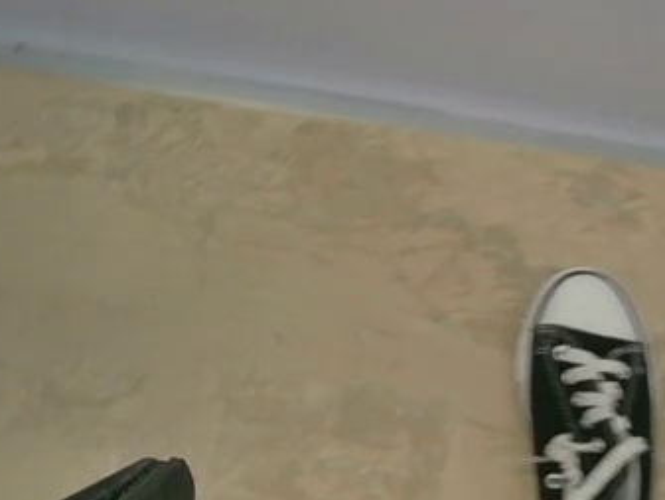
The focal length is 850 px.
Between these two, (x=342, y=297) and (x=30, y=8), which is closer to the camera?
(x=342, y=297)

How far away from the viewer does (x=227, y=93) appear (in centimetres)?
66.6

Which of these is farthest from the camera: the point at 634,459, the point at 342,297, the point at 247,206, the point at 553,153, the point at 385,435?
the point at 553,153

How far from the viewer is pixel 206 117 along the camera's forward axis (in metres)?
0.652

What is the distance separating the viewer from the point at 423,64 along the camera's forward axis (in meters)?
0.643

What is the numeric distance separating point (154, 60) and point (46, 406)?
27.8cm

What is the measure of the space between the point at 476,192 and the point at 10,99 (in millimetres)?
336

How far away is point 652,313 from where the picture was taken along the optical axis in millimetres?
578

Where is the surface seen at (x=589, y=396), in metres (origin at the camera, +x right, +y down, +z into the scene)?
(0.154, 0.087, 0.488)

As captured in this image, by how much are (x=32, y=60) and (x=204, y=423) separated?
0.314 metres

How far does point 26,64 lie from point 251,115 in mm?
164

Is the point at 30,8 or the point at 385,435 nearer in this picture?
the point at 385,435

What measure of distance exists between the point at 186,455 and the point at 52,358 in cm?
10.4

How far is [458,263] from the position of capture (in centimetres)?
59.3

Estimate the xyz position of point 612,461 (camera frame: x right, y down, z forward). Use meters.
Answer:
(0.156, 0.117, 0.448)

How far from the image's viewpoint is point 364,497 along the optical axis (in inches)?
19.76

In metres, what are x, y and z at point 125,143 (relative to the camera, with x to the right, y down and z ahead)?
(-0.141, -0.073, 0.636)

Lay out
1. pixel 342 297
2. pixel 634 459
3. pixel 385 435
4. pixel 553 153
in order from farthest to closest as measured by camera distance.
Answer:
1. pixel 553 153
2. pixel 342 297
3. pixel 385 435
4. pixel 634 459

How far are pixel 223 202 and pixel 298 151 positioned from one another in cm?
6.9

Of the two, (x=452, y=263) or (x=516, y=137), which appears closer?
(x=452, y=263)

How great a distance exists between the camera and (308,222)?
607mm

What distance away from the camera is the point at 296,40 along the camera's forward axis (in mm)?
646

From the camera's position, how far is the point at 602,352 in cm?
51.3
